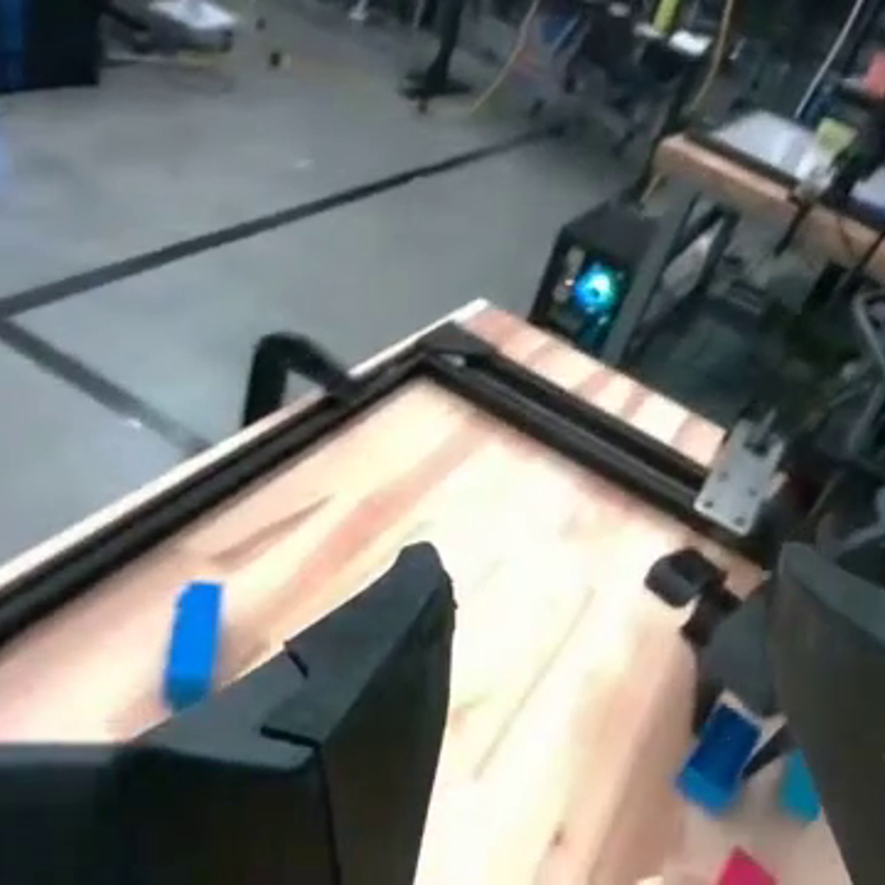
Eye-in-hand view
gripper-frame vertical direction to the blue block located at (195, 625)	down
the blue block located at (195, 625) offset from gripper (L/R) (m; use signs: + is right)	-0.193
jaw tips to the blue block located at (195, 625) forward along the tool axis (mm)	271
